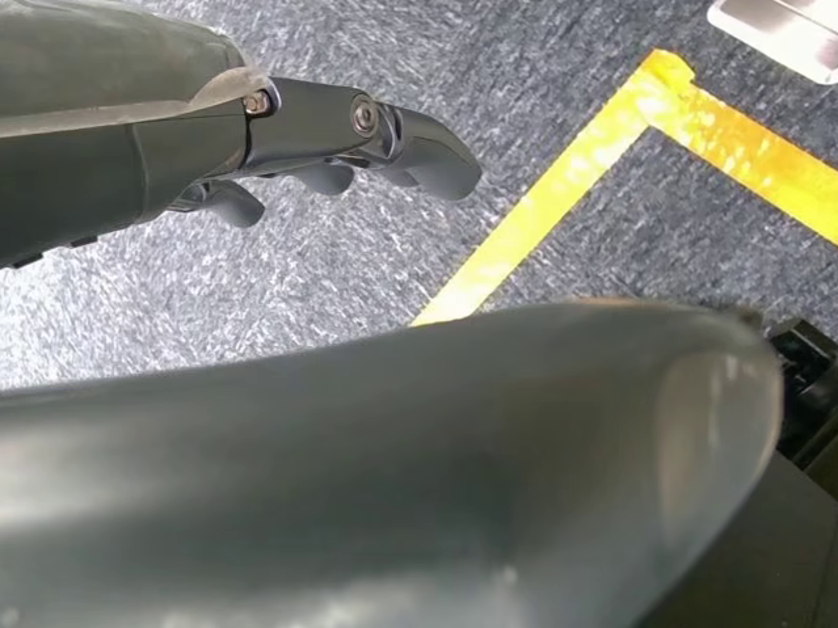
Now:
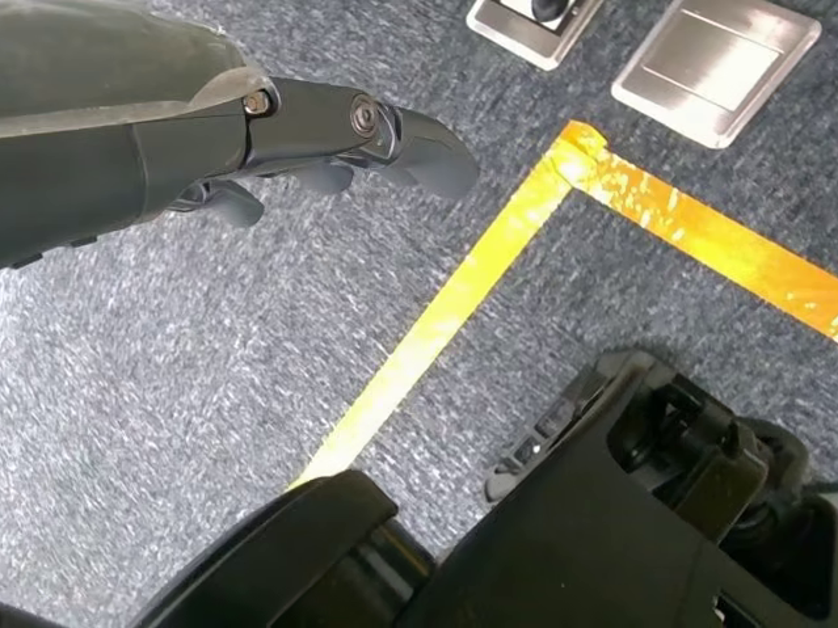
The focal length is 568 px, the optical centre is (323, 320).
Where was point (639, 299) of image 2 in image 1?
[711, 253]
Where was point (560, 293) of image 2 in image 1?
[622, 242]
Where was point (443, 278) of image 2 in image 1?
[495, 220]
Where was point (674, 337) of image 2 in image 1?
[746, 296]
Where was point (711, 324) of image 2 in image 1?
[791, 284]
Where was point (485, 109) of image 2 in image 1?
[558, 34]
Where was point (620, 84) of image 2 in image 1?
[719, 7]
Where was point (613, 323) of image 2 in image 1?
[678, 277]
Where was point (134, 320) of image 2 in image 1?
[170, 250]
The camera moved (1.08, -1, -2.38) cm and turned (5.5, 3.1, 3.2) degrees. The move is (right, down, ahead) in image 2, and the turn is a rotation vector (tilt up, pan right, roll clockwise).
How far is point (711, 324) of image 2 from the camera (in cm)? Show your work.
Match in image 1: (791, 284)
Lens distortion: small
With the camera's turn undone = (791, 284) rotated by (-5.5, -3.1, -3.2) degrees = (739, 315)
Parallax in x = 739 - 711 = 28 px
Pixels from centre = 739 - 323 = 416 px
Depth = (focal length × move right - pixels from centre × move ahead) / parallax = (568 × 1.08 - 416 × (-2.38)) / 28 = (613.44 - (-990.08)) / 28 = 1603.52 / 28 = 57.3 cm
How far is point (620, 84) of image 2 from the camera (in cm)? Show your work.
Match in image 1: (719, 7)
Lens distortion: small
With the camera's turn undone = (719, 7) rotated by (-5.5, -3.1, -3.2) degrees = (643, 65)
Parallax in x = 643 - 620 = 23 px
Pixels from centre = 643 - 323 = 320 px
Depth = (focal length × move right - pixels from centre × move ahead) / parallax = (568 × 1.08 - 320 × (-2.38)) / 23 = (613.44 - (-761.6)) / 23 = 1375.04 / 23 = 59.8 cm
